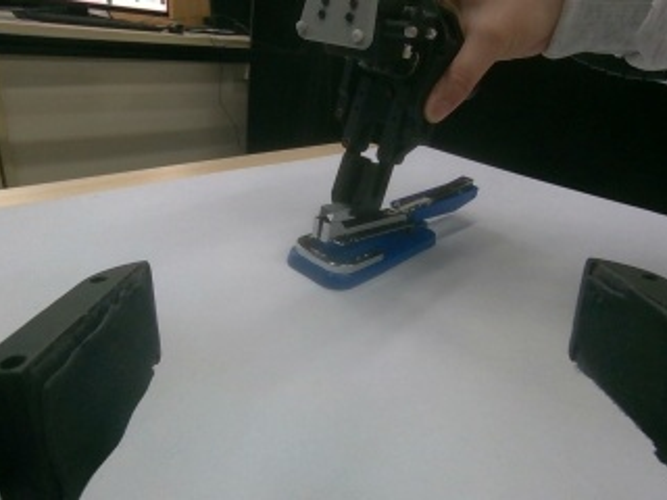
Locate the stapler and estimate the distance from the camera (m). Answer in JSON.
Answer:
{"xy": [382, 230], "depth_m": 0.347}

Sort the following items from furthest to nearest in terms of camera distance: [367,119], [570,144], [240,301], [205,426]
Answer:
[570,144] → [367,119] → [240,301] → [205,426]

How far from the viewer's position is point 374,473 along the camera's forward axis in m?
0.184

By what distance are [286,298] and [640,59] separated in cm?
27.2

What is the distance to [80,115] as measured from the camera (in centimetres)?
133.0

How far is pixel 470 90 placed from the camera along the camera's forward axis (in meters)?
0.281

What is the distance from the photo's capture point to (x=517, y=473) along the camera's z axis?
0.194 metres

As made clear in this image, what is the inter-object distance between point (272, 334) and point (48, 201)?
0.249 meters

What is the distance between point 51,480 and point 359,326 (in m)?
0.222

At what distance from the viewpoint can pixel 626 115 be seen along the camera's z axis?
31.20 inches

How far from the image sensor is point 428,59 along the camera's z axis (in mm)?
274

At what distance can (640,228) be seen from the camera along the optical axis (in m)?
0.511

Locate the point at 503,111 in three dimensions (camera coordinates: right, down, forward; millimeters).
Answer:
(344, -282, 928)

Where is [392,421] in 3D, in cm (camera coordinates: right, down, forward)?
(2.7, 8.0, 21.0)

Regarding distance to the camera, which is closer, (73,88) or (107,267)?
(107,267)

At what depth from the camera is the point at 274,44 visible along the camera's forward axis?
145.4 cm

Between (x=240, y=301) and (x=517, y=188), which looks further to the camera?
(x=517, y=188)

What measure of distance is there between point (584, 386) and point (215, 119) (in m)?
1.616
